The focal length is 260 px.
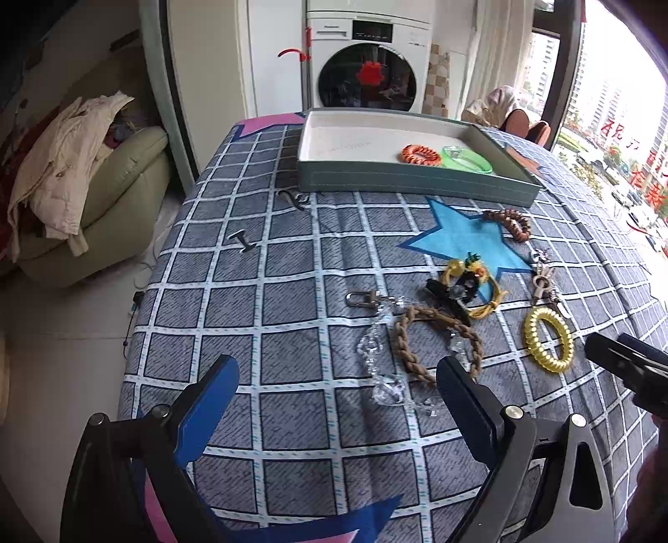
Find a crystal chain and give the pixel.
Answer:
[388,390]

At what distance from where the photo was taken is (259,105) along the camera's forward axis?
3.320 ft

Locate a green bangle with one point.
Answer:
(468, 159)

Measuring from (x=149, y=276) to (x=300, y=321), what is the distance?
3.418ft

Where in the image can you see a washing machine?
(367, 62)

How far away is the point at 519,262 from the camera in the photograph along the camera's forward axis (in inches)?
7.66

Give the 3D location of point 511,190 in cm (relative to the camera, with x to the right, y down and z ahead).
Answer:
(20.0, -11.0, 23.2)

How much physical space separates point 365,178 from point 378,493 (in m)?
0.248

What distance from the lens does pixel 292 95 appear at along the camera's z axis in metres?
0.998

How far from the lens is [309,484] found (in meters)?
0.103

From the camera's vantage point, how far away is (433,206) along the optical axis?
23.5 centimetres

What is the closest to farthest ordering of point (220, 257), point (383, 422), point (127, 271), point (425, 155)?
point (383, 422), point (220, 257), point (425, 155), point (127, 271)

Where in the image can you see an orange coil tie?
(420, 155)

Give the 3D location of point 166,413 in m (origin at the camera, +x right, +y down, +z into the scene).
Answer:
(-0.056, 0.042, 0.063)

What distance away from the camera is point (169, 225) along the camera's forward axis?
1.053 meters

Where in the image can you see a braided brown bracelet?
(434,341)

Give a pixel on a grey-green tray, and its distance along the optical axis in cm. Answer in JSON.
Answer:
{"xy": [417, 181], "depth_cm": 23.3}

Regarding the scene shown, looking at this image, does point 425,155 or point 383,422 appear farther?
point 425,155

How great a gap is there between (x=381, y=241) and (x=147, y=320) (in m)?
0.194

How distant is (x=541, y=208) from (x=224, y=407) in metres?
0.397

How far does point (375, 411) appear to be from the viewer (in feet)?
0.412

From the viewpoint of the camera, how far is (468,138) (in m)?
0.361

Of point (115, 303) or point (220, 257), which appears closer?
point (220, 257)
